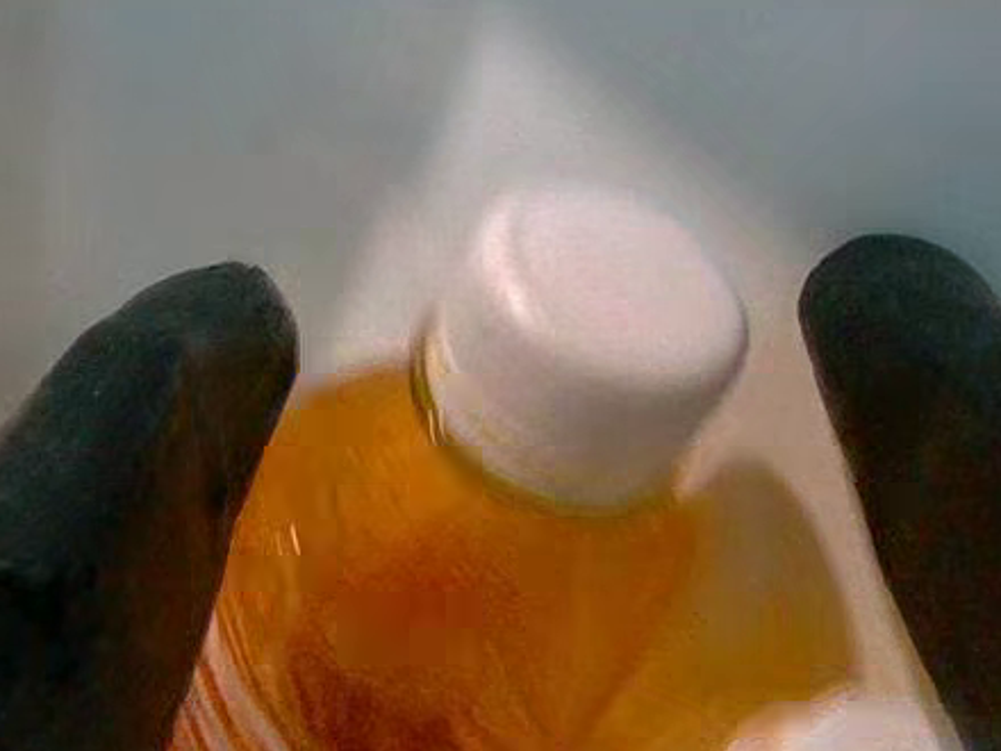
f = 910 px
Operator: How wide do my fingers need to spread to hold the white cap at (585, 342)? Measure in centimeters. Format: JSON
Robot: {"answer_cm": 2.8}
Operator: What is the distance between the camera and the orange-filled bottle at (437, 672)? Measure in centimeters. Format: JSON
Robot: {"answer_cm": 8.6}
